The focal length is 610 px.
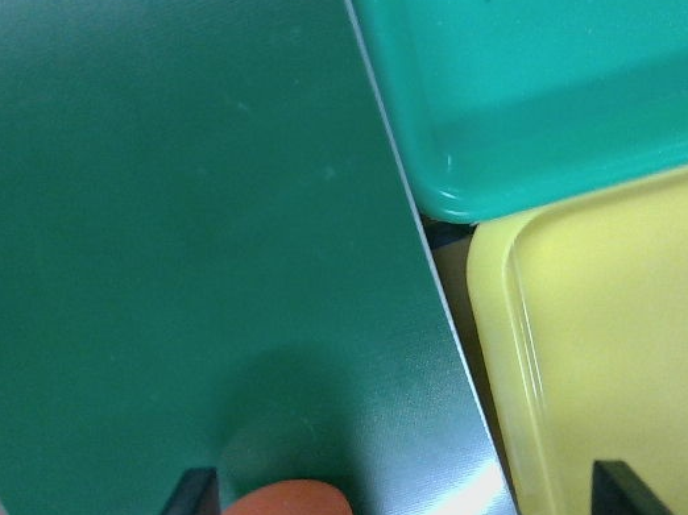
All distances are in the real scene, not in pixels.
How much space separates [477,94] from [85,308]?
5.89 inches

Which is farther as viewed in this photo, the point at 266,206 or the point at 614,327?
the point at 614,327

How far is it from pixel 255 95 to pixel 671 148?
14.1 cm

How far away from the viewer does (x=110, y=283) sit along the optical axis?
0.17m

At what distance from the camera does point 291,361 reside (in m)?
0.18

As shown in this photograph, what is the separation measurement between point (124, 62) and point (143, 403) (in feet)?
0.32

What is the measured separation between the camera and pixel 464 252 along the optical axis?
0.24 meters

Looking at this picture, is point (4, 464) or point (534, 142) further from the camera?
point (534, 142)

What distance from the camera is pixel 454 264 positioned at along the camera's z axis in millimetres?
239

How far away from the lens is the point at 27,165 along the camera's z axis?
16.2cm

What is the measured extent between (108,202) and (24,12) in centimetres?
5.0

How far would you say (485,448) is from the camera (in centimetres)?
19.2

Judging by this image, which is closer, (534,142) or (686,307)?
(534,142)

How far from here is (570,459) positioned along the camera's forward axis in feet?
0.90

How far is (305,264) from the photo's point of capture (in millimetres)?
172

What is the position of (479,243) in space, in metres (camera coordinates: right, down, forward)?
(0.047, -0.005, 0.214)

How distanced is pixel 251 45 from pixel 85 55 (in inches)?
1.63

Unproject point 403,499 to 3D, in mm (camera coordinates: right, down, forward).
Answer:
(19, 78, 197)

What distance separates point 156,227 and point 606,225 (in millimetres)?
173

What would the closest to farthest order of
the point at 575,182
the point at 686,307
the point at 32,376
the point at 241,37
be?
the point at 241,37 < the point at 32,376 < the point at 575,182 < the point at 686,307

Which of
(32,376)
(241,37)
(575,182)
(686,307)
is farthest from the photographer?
(686,307)

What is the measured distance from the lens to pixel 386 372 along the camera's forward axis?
18.3 centimetres

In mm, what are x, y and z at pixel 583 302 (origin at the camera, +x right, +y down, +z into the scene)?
(99, 19, 252)
